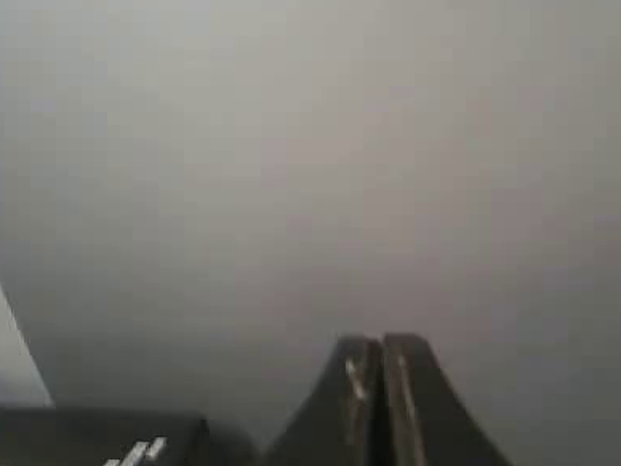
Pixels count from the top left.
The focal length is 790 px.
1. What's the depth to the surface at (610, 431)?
about 73 centimetres
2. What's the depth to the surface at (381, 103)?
about 63 centimetres
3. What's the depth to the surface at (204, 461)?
about 97 centimetres
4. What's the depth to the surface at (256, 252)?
about 77 centimetres
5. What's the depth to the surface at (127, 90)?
about 71 centimetres
